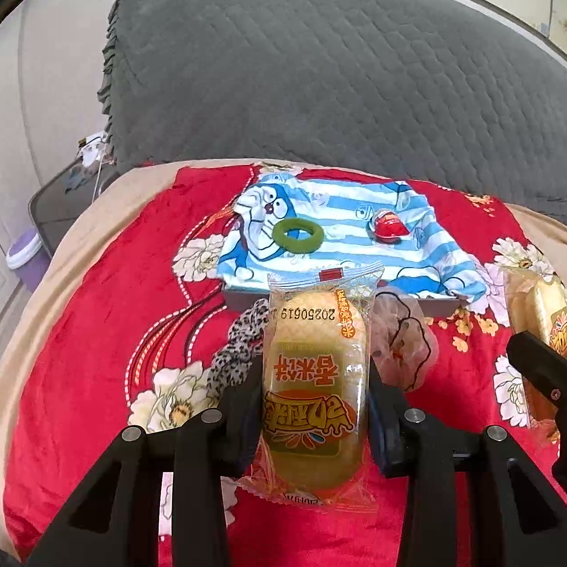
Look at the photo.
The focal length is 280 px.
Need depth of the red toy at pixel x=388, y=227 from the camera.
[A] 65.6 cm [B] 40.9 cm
B
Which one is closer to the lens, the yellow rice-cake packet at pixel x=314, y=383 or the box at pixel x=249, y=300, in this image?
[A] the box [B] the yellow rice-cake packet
B
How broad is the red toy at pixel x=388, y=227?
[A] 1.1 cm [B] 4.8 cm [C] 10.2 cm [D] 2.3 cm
B
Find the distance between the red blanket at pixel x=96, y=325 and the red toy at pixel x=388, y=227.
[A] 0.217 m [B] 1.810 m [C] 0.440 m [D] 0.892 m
C
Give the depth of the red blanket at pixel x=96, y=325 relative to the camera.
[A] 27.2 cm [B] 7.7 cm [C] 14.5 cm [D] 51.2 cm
A
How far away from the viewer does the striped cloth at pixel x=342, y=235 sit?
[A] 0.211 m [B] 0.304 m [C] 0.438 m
C
